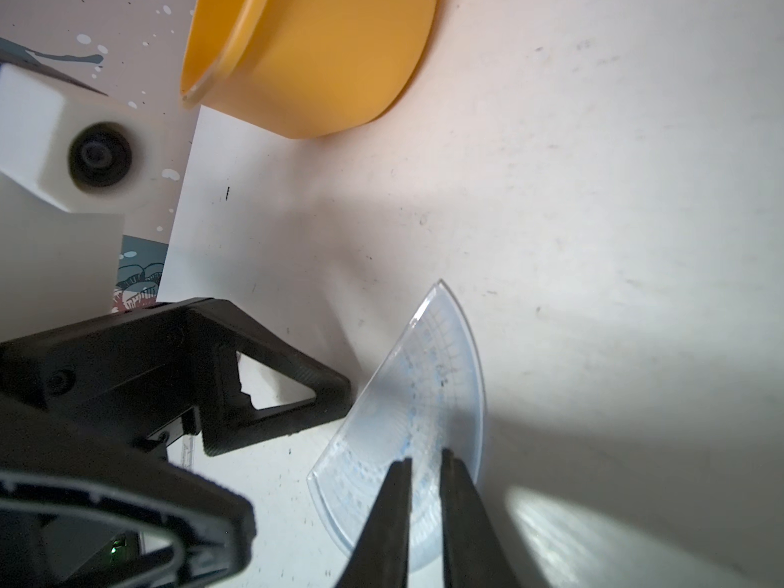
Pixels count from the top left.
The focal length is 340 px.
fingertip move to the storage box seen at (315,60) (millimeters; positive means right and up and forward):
(-39, 101, 77)
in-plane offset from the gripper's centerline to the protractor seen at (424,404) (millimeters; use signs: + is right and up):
(0, 5)
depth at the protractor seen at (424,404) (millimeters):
112
